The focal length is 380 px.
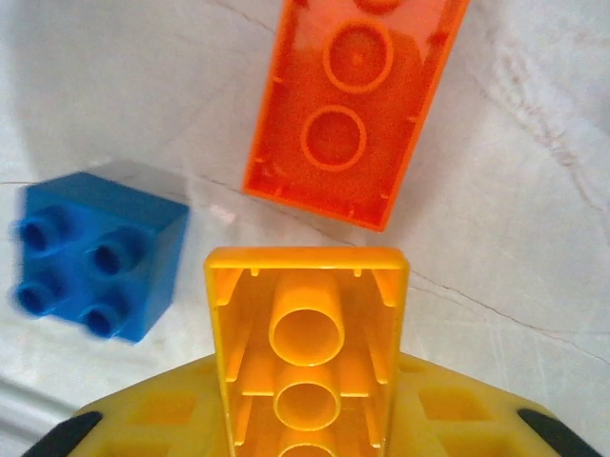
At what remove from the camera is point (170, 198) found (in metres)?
0.097

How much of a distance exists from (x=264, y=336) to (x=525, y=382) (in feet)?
0.257

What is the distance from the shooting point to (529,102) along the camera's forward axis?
0.265 ft

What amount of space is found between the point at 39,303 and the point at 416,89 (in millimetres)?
96

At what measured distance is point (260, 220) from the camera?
0.096m

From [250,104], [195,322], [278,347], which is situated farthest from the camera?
[195,322]

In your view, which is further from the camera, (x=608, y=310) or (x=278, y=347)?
(x=608, y=310)

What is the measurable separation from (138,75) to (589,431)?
0.154 m

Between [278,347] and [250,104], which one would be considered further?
[250,104]

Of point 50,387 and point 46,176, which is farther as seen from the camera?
point 50,387

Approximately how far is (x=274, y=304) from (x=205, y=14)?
0.065m

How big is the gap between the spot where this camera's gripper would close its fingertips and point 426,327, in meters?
0.035

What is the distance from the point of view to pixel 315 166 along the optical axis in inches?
3.16

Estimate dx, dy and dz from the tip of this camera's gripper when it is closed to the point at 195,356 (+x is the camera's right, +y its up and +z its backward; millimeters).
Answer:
(-33, -3, -20)

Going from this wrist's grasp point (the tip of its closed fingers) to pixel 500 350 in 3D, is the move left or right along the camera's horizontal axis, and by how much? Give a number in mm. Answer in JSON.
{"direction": "right", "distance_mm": 53}

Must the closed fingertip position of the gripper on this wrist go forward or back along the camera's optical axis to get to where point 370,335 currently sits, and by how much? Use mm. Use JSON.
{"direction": "back", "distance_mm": 21}

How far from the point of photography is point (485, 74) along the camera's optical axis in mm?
80

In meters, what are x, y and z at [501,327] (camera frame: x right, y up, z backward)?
(0.054, -0.026, -0.099)

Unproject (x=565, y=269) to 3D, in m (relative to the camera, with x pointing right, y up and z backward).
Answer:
(0.066, -0.010, -0.092)

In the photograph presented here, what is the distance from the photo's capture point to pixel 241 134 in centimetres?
9.0

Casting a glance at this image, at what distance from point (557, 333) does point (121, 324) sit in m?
0.109

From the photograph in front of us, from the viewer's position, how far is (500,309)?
97 millimetres

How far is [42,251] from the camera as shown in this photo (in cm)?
7.9

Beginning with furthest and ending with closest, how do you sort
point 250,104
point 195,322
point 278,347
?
point 195,322 > point 250,104 > point 278,347

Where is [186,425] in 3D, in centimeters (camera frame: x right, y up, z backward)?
(-1.9, -3.3, -6.2)

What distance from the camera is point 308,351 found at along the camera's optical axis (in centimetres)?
6.7
